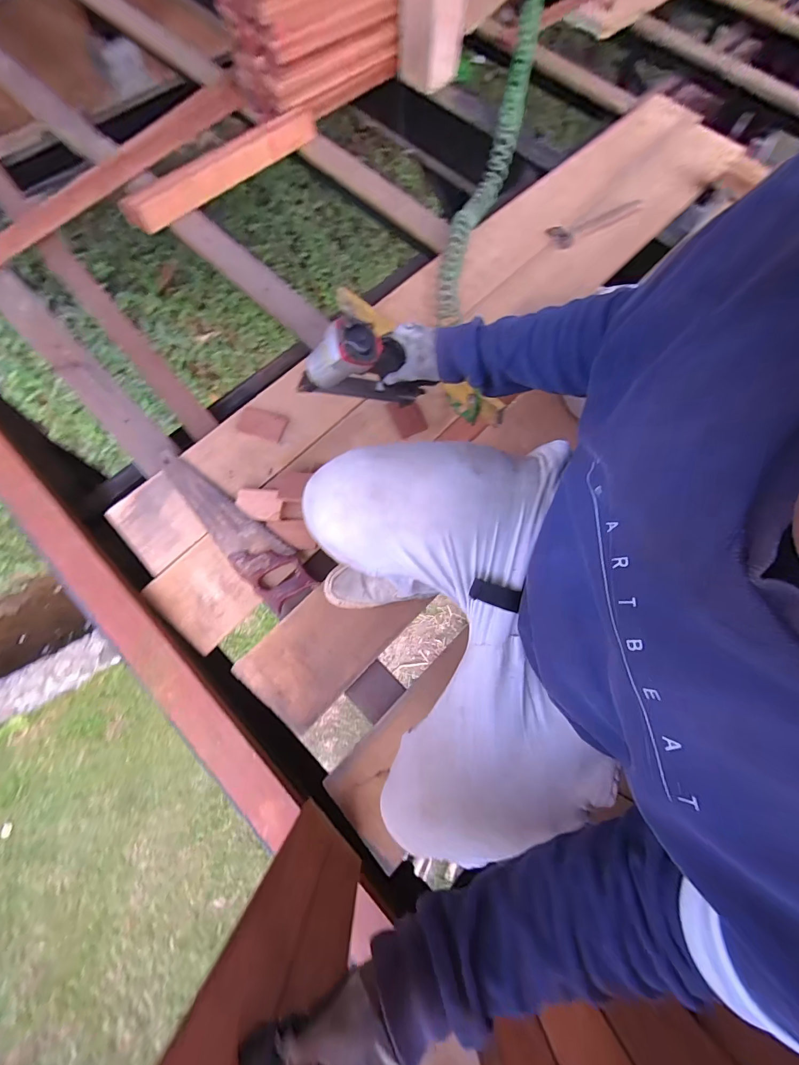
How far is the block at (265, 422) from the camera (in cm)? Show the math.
Edges: (237, 417), (285, 430)
True size: about 11.3 cm
Size in the image = sqrt((285 - 237)^2 + (430 - 417)^2) = 50 px
Focal length: about 380 px
Distance = focal length * true size / size in the image = 380 * 11.3 / 50 = 85.9 cm
